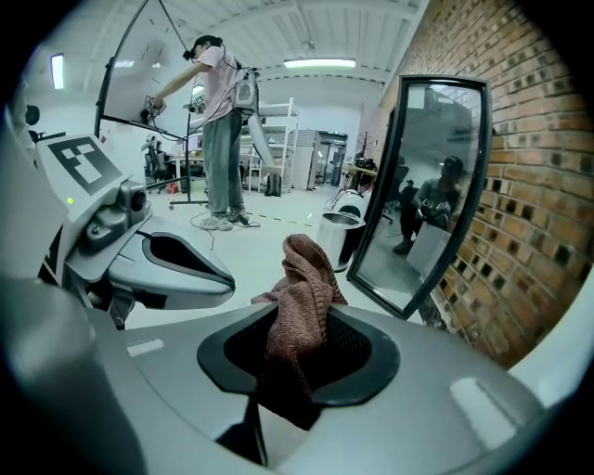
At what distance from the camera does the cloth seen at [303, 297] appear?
0.087 m

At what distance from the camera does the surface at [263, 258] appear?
0.860 m

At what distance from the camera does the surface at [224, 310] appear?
0.486 m

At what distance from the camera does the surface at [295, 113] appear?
2.583 m

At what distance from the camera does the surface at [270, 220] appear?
1.473 m

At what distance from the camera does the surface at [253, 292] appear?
0.606 m

